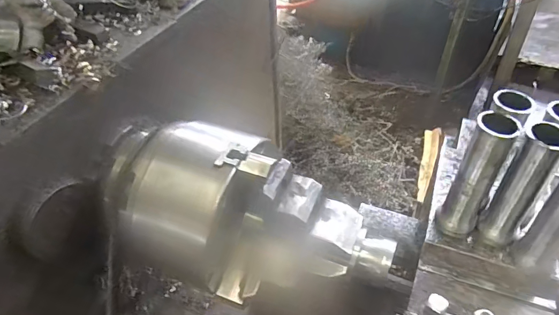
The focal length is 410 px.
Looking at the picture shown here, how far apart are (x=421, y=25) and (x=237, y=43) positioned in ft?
5.773

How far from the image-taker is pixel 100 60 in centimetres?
50.0

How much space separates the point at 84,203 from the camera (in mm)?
522

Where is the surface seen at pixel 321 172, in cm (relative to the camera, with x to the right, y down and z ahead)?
(17.3, 6.3, 165.8)

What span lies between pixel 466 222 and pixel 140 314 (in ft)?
1.594

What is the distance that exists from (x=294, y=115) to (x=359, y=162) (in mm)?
363

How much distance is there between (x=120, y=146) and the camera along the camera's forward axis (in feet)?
1.717

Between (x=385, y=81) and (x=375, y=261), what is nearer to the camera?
(x=375, y=261)

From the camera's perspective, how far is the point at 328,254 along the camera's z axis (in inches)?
18.15

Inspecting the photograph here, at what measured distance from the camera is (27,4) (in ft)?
1.578

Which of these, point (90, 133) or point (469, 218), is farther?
point (469, 218)

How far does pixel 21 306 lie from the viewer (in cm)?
50.2

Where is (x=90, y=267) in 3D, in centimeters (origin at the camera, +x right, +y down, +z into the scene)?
(-25.7, 15.0, 57.7)

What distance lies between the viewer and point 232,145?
48.8cm

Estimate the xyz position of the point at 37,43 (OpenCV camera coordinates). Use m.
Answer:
(-0.277, -0.130, 0.494)

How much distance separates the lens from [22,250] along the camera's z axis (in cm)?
47.3

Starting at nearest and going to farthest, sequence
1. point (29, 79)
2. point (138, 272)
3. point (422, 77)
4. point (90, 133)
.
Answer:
point (29, 79), point (90, 133), point (138, 272), point (422, 77)

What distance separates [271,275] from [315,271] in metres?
0.051

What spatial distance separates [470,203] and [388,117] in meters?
1.524

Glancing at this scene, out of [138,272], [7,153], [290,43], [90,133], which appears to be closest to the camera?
[7,153]

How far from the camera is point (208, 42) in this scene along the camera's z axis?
69.2 centimetres

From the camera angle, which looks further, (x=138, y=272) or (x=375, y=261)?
(x=138, y=272)

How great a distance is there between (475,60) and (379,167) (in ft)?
2.800
